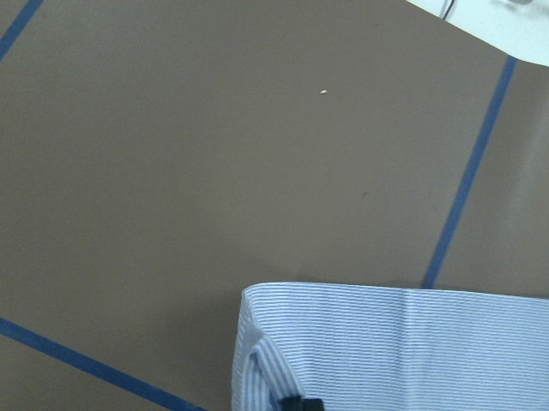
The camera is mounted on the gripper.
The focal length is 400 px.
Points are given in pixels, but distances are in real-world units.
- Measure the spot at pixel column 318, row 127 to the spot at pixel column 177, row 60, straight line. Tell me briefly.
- Somewhere around 13.0 centimetres.
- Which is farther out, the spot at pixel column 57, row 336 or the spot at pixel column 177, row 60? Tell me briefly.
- The spot at pixel column 177, row 60 lies farther out.
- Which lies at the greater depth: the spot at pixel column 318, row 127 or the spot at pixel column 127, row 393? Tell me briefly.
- It's the spot at pixel column 318, row 127.
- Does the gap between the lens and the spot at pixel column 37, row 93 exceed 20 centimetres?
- Yes
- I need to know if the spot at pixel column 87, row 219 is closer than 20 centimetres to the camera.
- No
